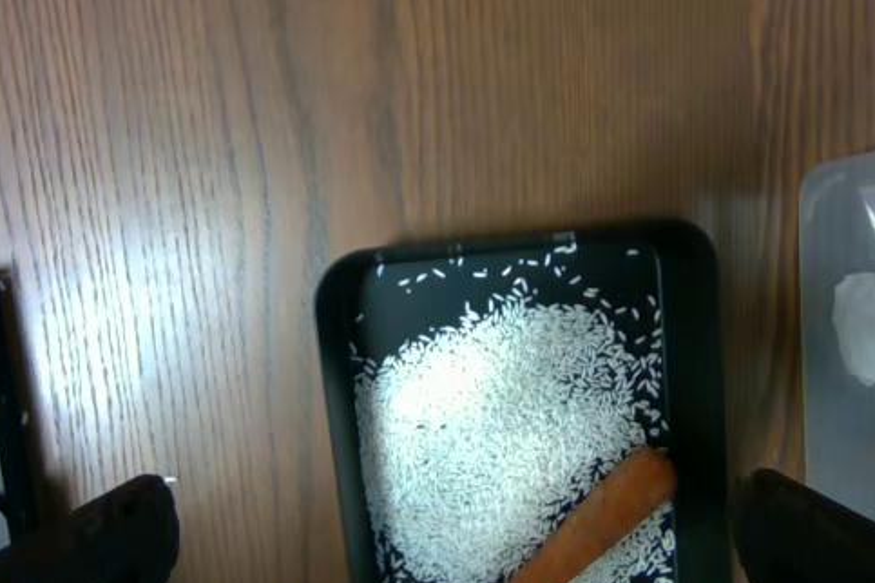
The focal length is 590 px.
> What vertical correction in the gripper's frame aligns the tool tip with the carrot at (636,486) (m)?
0.147 m down
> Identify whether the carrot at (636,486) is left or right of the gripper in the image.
right
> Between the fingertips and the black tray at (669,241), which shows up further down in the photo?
the fingertips
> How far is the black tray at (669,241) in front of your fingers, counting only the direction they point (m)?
0.209 m
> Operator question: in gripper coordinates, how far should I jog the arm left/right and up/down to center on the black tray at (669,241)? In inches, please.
4.4 in to the right, 1.3 in down
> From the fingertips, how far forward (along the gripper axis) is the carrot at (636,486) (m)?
0.157 m
